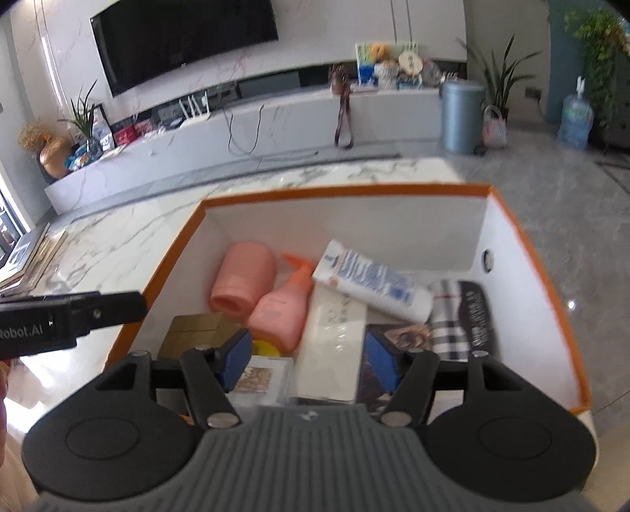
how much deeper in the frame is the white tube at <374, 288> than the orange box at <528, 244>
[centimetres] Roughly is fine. 8
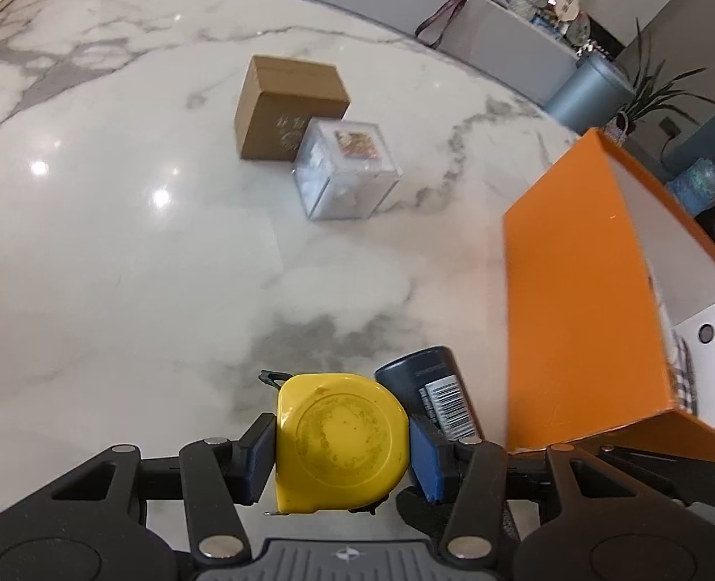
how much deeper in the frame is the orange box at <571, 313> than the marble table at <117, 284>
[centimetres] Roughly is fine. 4
